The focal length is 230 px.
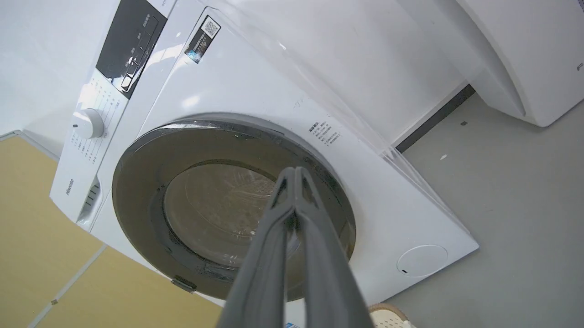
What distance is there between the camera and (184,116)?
15.41 inches

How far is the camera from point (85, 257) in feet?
2.958

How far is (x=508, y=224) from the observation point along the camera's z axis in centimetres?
48.5

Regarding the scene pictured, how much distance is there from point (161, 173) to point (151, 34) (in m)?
0.235

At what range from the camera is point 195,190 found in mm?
484

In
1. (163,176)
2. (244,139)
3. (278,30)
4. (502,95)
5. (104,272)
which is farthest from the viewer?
(104,272)

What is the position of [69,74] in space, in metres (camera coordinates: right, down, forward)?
(-0.863, -0.343, 0.830)

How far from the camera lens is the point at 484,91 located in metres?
0.622

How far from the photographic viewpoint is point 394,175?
1.338ft

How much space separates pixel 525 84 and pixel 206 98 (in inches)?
26.25

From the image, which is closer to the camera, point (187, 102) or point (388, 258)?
point (187, 102)

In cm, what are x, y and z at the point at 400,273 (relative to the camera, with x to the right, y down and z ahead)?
(26.3, 27.0, 53.6)

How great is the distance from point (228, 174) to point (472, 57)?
2.041ft

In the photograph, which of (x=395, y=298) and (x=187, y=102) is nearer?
(x=187, y=102)

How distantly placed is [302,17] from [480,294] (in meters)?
0.883

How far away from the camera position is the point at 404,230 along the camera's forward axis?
1.536ft

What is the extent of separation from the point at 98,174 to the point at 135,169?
0.170 meters

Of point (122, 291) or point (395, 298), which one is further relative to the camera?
point (122, 291)

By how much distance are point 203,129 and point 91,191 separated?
1.305 feet

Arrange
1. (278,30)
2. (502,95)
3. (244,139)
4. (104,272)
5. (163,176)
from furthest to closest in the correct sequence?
(104,272)
(278,30)
(502,95)
(163,176)
(244,139)

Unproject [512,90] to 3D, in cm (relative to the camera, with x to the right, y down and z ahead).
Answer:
(53.0, -17.2, 51.9)

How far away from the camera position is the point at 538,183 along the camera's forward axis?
48.3 centimetres

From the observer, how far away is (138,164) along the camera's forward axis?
1.309 ft
